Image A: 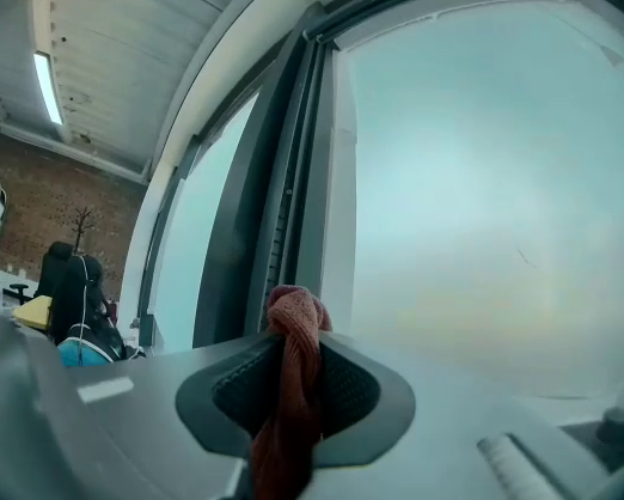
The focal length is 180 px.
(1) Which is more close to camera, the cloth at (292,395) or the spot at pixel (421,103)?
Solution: the cloth at (292,395)
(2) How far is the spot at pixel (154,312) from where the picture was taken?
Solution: 46.5 inches
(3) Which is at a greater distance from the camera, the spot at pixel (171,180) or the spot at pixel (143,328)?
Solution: the spot at pixel (171,180)
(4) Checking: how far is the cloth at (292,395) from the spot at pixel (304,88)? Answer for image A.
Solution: 15.1 inches
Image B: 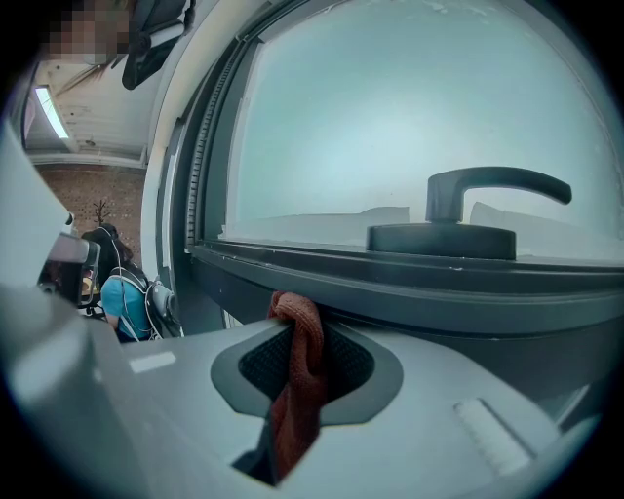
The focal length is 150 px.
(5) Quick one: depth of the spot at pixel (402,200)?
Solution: 4.9 inches
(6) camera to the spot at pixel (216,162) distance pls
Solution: 10.2 inches
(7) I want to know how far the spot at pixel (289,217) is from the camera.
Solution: 8.1 inches
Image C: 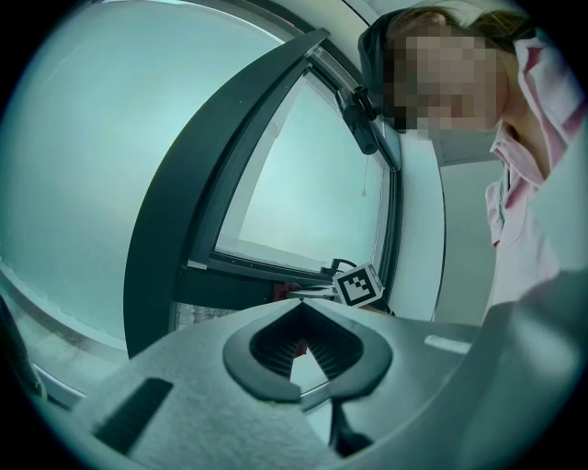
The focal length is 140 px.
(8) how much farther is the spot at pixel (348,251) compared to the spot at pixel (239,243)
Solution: 10.1 inches
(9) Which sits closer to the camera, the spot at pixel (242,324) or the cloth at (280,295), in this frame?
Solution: the spot at pixel (242,324)
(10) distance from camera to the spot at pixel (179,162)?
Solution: 5.9 inches
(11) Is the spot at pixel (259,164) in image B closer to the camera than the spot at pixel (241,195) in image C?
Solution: yes
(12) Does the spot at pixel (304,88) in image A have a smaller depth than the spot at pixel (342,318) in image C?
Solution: no
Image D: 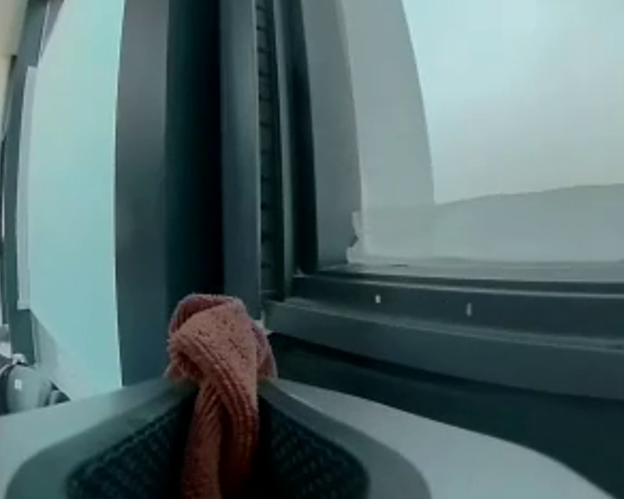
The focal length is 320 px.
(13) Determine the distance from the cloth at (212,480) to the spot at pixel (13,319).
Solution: 74.4 inches
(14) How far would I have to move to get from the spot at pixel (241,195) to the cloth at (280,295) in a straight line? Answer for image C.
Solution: 9.8 inches
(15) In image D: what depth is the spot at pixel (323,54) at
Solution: 7.4 inches
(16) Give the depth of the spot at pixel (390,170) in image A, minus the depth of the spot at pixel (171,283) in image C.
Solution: 2.5 inches
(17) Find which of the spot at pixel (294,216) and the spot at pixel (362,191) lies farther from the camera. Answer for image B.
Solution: the spot at pixel (294,216)
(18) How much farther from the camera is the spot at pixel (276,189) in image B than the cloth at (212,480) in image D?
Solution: 5.4 inches
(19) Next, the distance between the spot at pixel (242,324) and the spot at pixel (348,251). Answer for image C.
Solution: 22.2 inches
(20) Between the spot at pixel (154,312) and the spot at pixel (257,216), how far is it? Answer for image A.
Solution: 66.8 inches
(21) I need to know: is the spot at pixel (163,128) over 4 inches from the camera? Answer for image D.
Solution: yes
